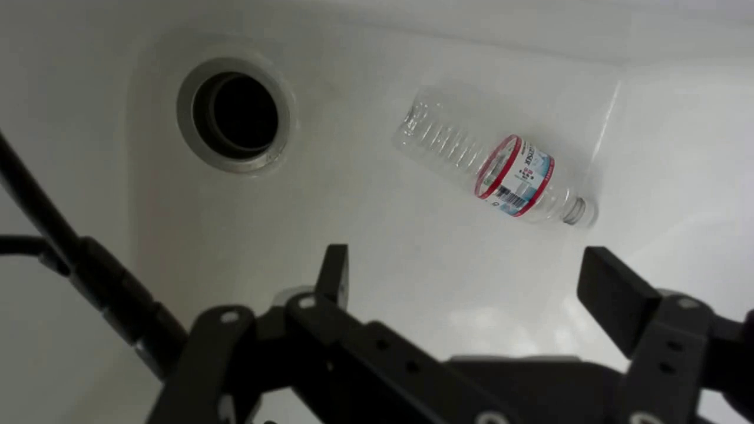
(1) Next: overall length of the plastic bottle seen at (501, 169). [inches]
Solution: 8.1 in
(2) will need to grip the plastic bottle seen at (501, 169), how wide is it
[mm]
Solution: 64 mm
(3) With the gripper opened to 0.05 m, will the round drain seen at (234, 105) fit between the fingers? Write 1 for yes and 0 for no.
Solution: 0
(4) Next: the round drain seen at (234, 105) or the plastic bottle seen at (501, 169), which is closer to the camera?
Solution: The plastic bottle
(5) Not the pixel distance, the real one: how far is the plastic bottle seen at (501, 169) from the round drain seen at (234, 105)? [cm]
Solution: 27.0 cm
